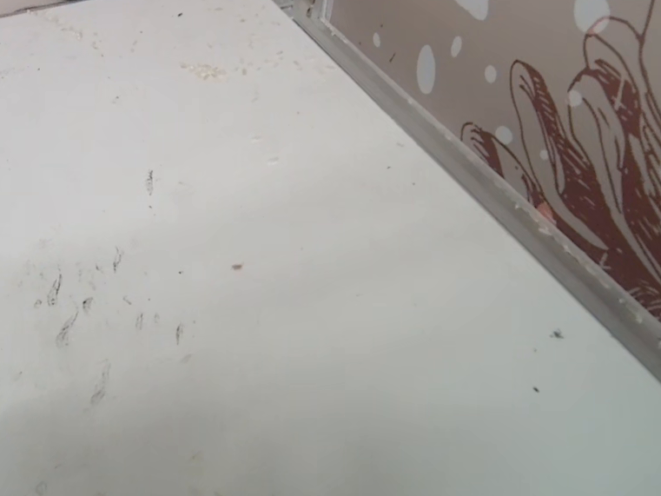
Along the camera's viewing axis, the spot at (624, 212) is 333 mm out.
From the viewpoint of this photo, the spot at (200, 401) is 206 mm away.
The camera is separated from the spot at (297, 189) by 289 mm.
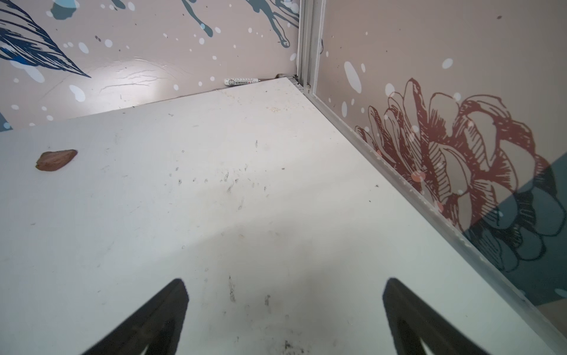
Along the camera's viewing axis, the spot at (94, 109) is 386 mm out.
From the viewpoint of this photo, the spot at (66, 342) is 154 mm away.
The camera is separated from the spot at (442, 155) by 266 mm.
